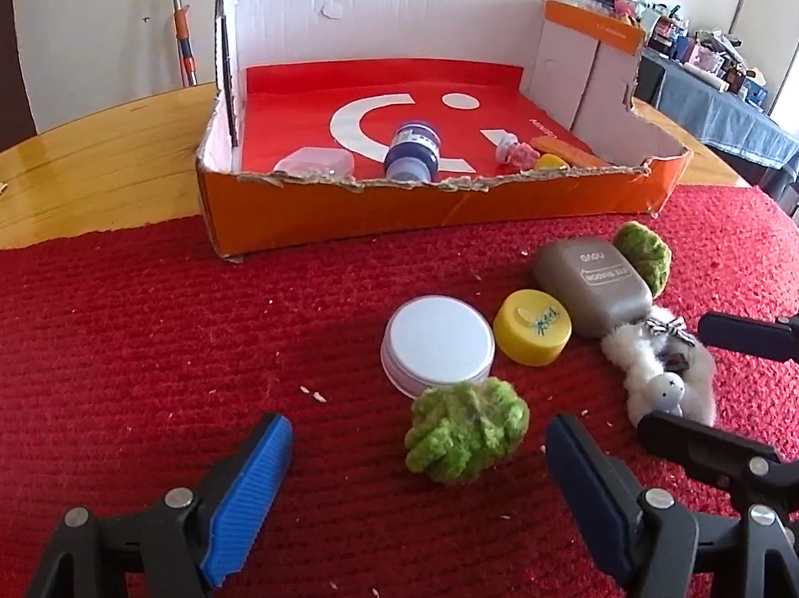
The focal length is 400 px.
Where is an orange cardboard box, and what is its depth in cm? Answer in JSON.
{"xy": [431, 210], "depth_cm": 17.0}
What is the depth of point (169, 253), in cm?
15.8
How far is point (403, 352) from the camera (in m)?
0.130
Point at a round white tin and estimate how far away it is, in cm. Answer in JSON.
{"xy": [439, 340], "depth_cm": 13.4}
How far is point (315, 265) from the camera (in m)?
0.163
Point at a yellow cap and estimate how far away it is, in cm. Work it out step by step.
Location: (533, 327)
Opposite edges: (499, 308), (563, 348)
Size in the image = sqrt((563 - 499)^2 + (348 - 308)^2) = 75 px
Physical size ≈ 2.8 cm
Depth = focal length * physical size / size in the image = 400 * 2.8 / 75 = 14.9 cm
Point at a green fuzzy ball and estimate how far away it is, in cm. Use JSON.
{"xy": [467, 431], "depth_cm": 10.3}
